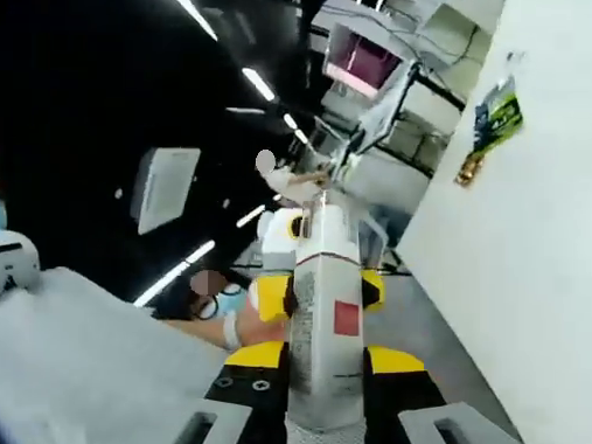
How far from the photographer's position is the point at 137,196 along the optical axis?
7.524 feet

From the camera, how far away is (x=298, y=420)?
81 millimetres

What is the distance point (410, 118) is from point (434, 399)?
6.747 ft

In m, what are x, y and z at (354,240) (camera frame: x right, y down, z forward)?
(0.028, 0.009, 0.118)

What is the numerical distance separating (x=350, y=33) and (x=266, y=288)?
67.9 centimetres

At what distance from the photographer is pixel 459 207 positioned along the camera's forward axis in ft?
0.998

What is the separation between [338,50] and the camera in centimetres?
62.8

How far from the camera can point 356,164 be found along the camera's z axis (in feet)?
5.318

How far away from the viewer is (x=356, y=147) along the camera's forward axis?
0.805 m

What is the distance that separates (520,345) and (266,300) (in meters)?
0.200

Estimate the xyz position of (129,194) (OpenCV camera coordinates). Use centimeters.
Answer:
(-195.5, -33.3, 238.6)

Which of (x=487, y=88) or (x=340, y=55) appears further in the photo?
(x=340, y=55)

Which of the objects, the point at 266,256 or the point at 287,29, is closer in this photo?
the point at 266,256

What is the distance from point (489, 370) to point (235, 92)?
3.753 metres

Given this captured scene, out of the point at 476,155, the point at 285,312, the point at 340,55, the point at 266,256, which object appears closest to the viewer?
the point at 285,312

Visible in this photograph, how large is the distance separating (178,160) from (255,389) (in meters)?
2.959

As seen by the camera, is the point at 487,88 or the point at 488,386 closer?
the point at 488,386

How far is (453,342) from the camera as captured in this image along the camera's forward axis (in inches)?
8.03

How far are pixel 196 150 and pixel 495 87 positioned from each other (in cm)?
307.1

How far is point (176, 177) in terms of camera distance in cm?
271.0

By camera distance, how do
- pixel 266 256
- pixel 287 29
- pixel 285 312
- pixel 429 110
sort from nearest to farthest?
pixel 285 312 < pixel 266 256 < pixel 287 29 < pixel 429 110

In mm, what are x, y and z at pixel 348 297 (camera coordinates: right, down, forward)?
(23, 34, 107)

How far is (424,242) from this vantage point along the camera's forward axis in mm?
368
